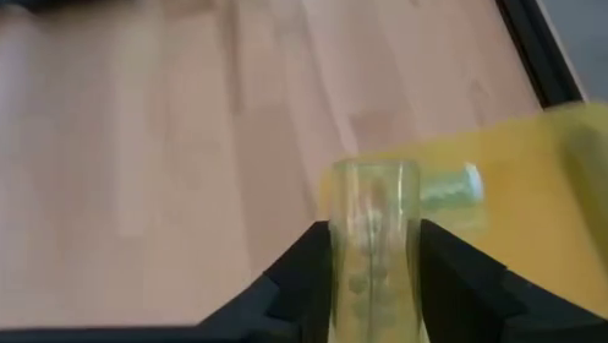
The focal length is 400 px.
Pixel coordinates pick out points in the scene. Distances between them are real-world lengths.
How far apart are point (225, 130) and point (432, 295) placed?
0.265 meters

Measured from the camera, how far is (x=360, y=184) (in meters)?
0.105

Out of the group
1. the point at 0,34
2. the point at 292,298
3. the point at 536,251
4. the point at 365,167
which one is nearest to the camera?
the point at 292,298

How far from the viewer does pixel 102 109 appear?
0.350 metres

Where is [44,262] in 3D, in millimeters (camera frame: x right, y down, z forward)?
(-192, 68, 310)

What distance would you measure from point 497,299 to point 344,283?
4.6cm

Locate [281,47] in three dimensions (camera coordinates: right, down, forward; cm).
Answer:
(-1.8, -10.7, 34.7)

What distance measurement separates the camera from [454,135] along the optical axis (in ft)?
0.960

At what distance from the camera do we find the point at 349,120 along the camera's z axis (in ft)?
1.030

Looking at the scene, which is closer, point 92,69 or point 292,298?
point 292,298

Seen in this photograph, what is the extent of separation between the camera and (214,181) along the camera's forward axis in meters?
0.313

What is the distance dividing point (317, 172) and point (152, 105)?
15.3 cm

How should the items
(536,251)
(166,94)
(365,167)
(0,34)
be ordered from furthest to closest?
(0,34)
(166,94)
(536,251)
(365,167)

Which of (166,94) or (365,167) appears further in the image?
(166,94)

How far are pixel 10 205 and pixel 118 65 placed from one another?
0.141m

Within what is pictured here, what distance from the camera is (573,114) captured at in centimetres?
23.3

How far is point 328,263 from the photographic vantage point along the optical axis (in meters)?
0.087

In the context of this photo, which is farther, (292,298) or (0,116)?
(0,116)

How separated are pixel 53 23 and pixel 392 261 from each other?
1.369 feet

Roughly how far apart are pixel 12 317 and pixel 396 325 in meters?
0.312

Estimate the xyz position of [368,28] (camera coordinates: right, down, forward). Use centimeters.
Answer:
(5.7, -12.3, 34.1)

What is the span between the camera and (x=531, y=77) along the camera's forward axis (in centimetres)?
30.2

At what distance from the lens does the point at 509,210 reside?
271mm
